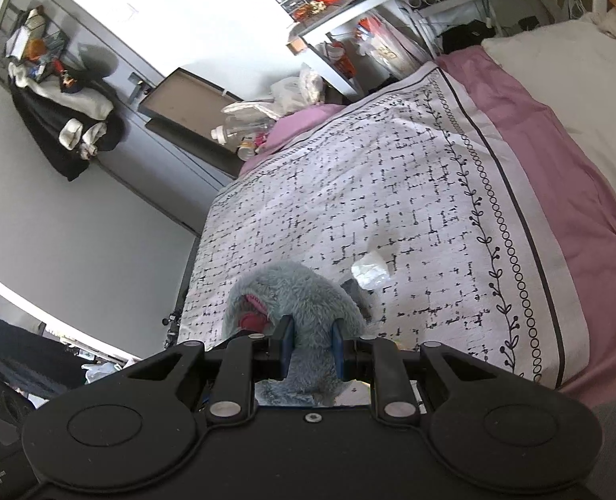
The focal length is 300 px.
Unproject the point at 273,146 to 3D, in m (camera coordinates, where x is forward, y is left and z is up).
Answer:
(0.848, 0.103, 0.309)

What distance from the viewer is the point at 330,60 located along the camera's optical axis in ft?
2.447

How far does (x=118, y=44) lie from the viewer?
0.856 metres

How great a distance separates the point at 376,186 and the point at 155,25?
1.126 m

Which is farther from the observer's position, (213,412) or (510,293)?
(510,293)

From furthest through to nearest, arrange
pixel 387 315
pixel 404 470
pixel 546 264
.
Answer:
pixel 387 315
pixel 546 264
pixel 404 470

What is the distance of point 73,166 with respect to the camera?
115.0 centimetres

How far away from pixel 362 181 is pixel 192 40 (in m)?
0.986

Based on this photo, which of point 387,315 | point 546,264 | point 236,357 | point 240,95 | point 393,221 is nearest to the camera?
point 236,357

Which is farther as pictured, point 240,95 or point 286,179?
point 240,95

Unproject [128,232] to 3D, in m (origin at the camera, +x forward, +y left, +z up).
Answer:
(1.491, 1.032, 0.104)

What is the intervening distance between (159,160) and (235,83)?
635 millimetres

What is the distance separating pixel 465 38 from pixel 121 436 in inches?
46.54

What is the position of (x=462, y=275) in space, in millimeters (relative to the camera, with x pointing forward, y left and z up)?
(314, -180, -29)

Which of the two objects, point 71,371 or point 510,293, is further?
point 71,371

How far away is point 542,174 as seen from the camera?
0.929ft

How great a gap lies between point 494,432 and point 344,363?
57mm

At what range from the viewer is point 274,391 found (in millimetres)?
139

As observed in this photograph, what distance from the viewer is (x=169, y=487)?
0.109 feet

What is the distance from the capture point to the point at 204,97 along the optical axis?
1.040 metres

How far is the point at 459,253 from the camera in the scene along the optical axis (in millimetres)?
329

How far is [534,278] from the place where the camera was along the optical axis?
0.255m

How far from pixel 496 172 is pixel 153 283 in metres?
1.686
